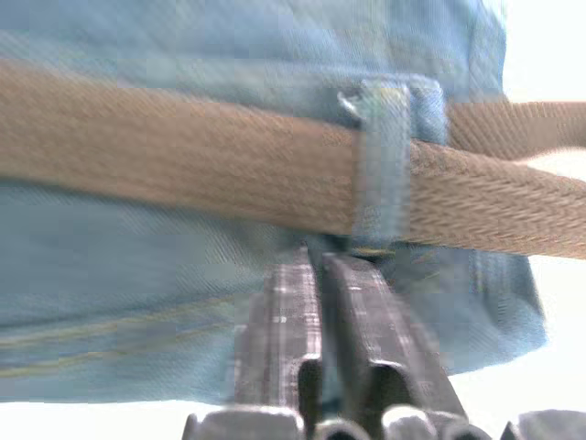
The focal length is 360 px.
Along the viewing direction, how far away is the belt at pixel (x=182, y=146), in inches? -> 4
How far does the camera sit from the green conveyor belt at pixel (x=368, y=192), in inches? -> No green conveyor belt visible
